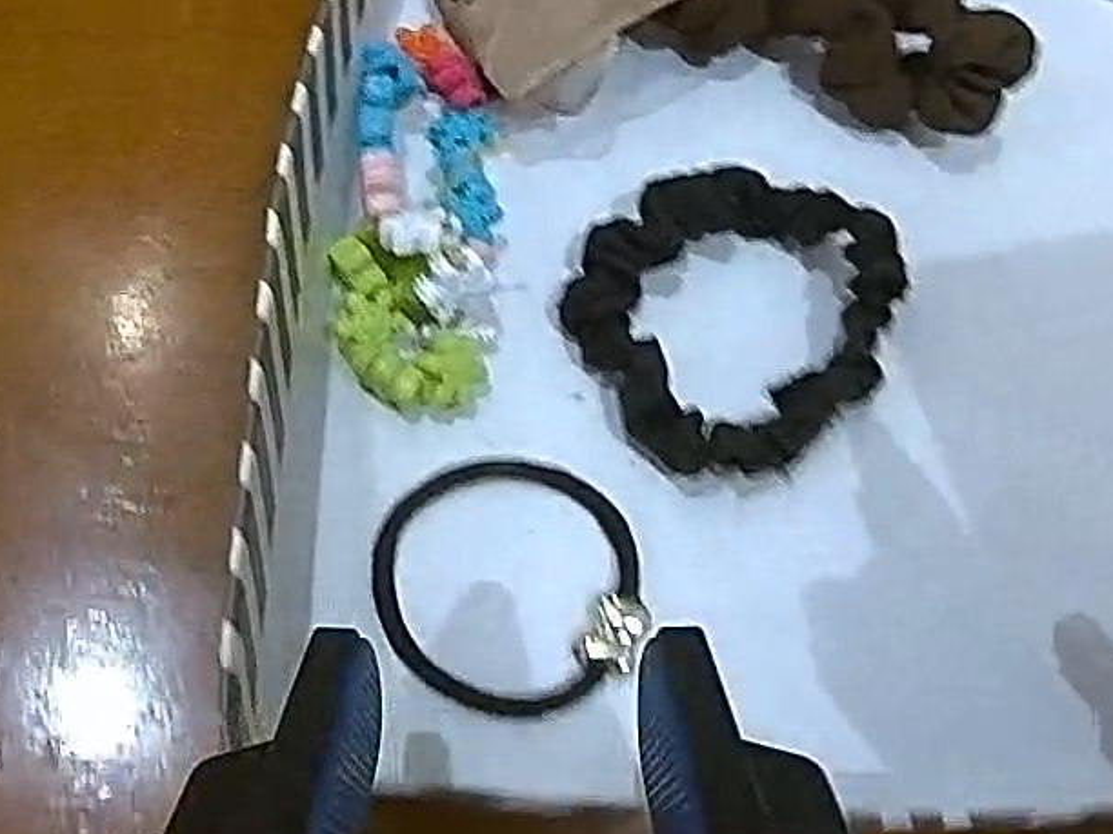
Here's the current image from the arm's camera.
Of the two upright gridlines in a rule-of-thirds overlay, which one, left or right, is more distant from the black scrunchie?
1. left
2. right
1. left

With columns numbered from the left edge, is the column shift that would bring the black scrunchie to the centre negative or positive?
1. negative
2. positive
1. negative

